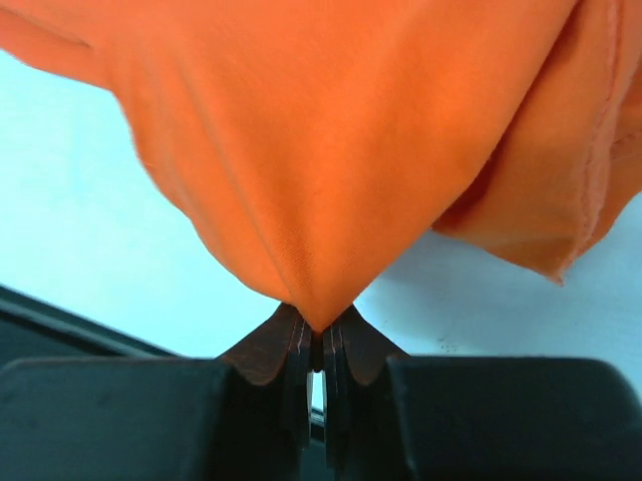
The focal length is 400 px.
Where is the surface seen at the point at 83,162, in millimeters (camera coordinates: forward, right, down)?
(239, -144, -47)

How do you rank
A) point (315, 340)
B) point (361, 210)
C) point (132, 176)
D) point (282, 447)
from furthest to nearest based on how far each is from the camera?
point (132, 176) → point (361, 210) → point (315, 340) → point (282, 447)

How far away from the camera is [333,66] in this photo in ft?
0.475

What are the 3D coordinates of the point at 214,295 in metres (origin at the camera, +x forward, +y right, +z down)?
(0.224, -0.060, 0.032)

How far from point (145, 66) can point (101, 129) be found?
0.074 metres

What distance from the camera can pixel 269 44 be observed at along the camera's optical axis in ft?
0.498

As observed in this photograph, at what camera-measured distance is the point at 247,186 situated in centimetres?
13.9

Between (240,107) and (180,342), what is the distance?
0.154 m

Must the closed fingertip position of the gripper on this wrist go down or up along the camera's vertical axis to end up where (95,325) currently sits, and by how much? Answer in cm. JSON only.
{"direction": "down", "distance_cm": 3.9}

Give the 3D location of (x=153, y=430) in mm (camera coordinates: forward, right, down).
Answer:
(29, -12, 14)

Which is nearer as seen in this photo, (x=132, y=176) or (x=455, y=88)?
(x=455, y=88)

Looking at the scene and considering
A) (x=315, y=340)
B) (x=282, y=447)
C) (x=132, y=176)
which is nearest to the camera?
(x=282, y=447)

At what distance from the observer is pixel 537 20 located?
11.7cm

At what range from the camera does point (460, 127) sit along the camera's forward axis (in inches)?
5.02

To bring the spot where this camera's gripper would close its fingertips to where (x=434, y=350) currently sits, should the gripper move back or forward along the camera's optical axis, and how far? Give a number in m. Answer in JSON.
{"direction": "forward", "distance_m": 0.037}

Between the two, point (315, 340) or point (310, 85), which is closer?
point (315, 340)

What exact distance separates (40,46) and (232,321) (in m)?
0.183

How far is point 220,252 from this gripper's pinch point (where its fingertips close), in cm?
4.1

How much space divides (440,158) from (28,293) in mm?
299

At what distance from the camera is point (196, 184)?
162 millimetres

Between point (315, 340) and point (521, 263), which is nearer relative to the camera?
point (315, 340)

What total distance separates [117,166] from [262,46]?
0.128m

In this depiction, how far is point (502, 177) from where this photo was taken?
0.426 ft

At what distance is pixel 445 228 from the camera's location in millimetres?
145

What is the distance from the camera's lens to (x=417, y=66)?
13.2 centimetres

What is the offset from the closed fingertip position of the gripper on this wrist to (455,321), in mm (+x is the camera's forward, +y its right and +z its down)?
(31, 66, 19)

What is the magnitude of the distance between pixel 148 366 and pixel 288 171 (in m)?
0.113
